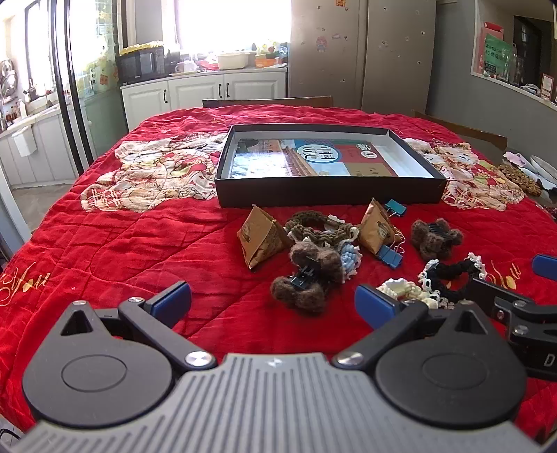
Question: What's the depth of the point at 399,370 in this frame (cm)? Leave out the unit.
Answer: 5.1

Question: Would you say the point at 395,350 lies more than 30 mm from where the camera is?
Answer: Yes

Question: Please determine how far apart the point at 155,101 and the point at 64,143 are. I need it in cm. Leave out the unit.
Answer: 99.7

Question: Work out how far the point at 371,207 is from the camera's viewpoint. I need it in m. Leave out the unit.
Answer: 0.259

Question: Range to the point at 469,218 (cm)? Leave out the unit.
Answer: 30.1

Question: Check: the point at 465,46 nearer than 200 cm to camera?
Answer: Yes

